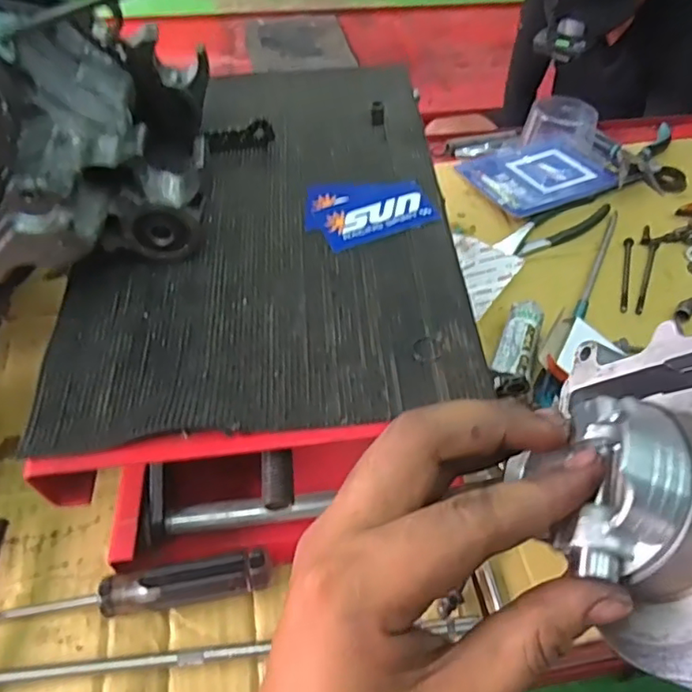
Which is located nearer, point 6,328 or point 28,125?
point 28,125

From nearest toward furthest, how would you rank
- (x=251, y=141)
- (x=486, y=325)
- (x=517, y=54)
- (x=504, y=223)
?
1. (x=251, y=141)
2. (x=486, y=325)
3. (x=504, y=223)
4. (x=517, y=54)

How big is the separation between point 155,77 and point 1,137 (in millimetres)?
135

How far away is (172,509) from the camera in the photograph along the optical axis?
1.307ft

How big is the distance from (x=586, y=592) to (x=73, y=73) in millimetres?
374

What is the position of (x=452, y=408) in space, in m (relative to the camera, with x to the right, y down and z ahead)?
(0.034, 0.020, 0.185)

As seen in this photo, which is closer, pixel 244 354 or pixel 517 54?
pixel 244 354

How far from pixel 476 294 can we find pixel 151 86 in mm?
305

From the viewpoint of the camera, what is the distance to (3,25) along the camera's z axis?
30.0 cm

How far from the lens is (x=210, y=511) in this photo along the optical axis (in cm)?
39.8

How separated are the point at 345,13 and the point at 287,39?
9.52 inches

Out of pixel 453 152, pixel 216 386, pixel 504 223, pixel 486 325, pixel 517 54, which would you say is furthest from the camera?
pixel 517 54

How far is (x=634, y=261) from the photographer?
578 millimetres

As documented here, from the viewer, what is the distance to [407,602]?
157mm

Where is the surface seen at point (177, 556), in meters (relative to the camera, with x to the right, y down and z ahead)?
(-0.113, 0.142, 0.401)

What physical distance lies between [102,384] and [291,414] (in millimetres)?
98

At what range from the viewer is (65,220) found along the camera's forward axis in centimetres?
30.3

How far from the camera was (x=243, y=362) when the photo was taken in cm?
31.0

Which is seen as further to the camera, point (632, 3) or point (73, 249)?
point (632, 3)

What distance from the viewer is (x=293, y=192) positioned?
39.9 cm

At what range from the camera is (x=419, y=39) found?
204.4cm

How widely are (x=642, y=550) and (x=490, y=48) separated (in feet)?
7.07

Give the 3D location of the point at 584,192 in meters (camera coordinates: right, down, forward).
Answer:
(0.269, -0.173, 0.653)
